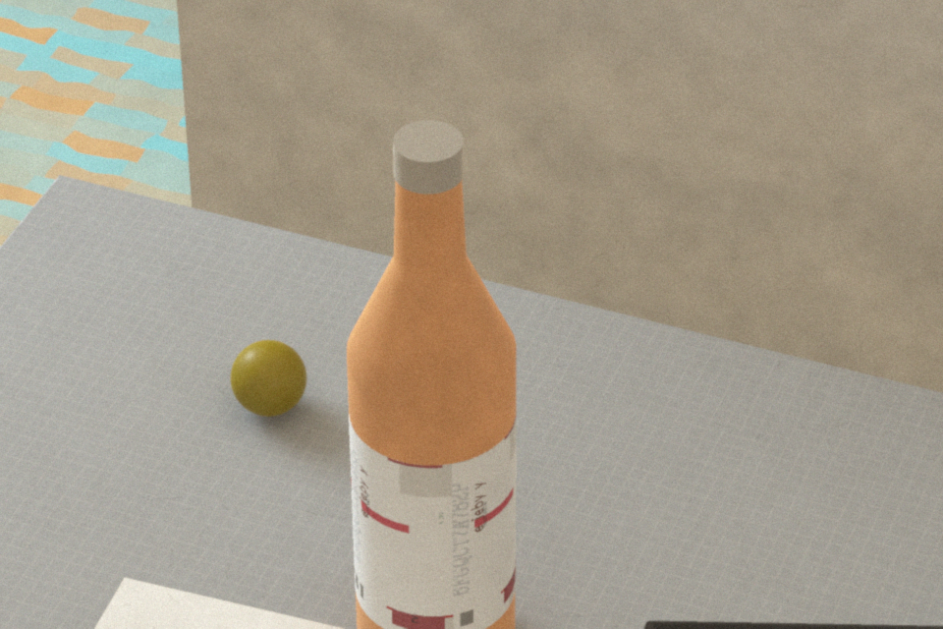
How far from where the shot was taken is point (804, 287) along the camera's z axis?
196.6cm

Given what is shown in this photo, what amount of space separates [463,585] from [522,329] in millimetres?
285

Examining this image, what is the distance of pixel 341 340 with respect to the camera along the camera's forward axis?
1775 millimetres

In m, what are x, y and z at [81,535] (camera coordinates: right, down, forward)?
(-0.196, 0.111, 1.658)

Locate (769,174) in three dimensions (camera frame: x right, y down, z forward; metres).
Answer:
(0.173, -0.081, 1.925)

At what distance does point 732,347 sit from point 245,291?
10.54 inches

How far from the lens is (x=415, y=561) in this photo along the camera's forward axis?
1511 millimetres

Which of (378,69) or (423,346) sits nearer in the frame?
(423,346)

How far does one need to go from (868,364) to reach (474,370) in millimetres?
582

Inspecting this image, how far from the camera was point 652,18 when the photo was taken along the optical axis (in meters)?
1.889

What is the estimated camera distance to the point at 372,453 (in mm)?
1482

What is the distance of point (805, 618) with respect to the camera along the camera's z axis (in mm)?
1610

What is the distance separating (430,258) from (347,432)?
30.6 centimetres

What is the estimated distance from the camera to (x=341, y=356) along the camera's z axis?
1.765 meters

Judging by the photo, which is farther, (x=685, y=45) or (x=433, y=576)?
(x=685, y=45)

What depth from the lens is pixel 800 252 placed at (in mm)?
1951
